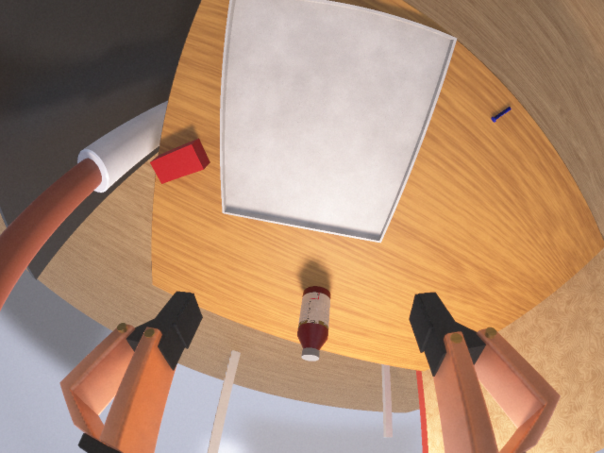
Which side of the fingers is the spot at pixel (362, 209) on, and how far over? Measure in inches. It's 2.6 inches right.
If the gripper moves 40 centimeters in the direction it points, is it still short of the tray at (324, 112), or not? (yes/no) No.
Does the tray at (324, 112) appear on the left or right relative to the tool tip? I'm going with right.
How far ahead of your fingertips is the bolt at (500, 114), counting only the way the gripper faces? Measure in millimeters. About 210 millimeters, forward only.
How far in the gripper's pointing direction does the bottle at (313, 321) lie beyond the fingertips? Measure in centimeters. 24.0 centimeters along the approach axis.
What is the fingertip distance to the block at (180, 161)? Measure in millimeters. 305 millimeters in a straight line.
